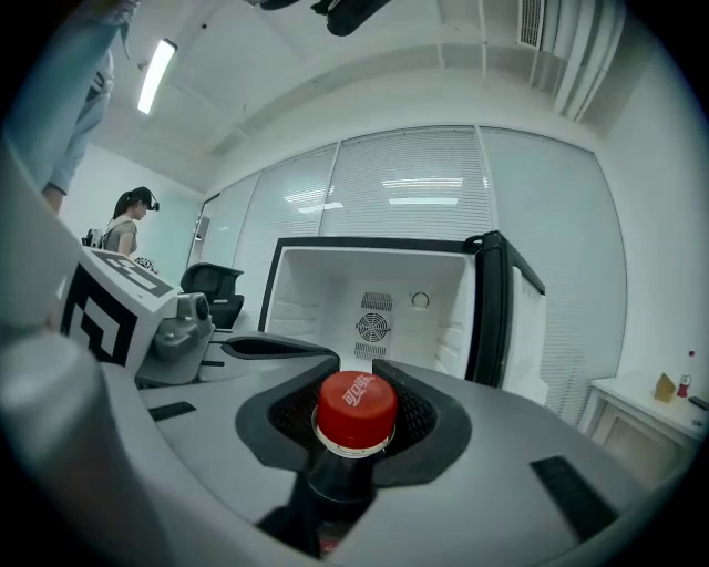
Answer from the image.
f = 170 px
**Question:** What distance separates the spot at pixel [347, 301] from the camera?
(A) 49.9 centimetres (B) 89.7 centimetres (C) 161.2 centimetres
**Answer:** A

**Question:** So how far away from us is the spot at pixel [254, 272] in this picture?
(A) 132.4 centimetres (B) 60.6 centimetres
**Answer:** A

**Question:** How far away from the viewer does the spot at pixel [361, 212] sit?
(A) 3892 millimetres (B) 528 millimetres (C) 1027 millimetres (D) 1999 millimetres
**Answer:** C

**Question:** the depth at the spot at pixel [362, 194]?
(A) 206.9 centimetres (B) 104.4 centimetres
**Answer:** B

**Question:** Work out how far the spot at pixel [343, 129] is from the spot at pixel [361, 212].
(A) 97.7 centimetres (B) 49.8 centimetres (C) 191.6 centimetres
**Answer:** A

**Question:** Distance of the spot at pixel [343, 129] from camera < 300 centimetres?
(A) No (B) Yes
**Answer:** B

